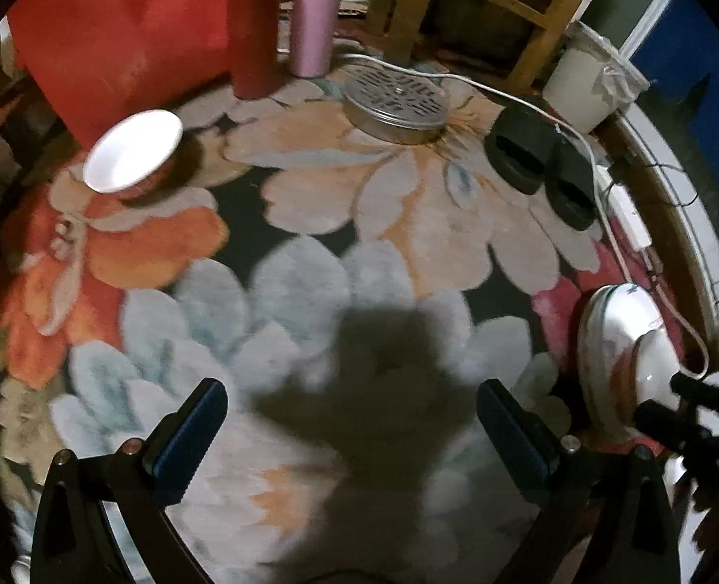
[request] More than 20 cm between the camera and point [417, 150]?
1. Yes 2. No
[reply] 1.
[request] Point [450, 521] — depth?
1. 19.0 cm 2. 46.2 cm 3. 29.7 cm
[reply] 1.
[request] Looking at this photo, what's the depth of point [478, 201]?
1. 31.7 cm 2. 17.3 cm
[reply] 1.
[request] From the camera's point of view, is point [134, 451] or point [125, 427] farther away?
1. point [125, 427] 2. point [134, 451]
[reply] 1.
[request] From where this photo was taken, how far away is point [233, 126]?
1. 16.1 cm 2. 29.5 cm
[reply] 2.
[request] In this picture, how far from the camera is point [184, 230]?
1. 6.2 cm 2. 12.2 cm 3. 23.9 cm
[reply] 3.
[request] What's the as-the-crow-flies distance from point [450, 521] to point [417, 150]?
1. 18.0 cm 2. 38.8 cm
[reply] 2.
